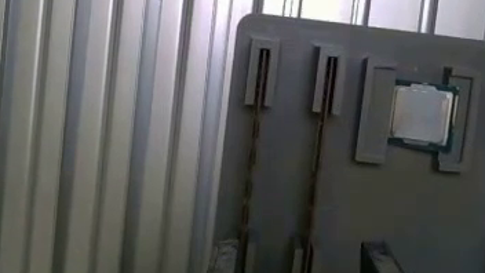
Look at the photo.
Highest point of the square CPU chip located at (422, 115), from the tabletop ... 0.7 inches
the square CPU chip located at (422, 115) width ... 1.3 inches
